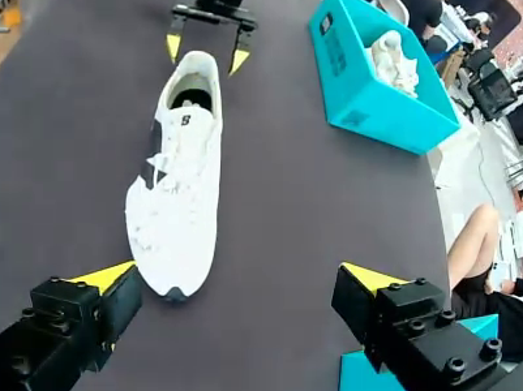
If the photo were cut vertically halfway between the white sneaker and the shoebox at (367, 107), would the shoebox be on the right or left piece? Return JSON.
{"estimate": "right"}
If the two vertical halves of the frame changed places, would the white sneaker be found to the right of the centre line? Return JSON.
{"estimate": "yes"}
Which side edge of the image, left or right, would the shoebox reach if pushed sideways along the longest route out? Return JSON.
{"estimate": "left"}
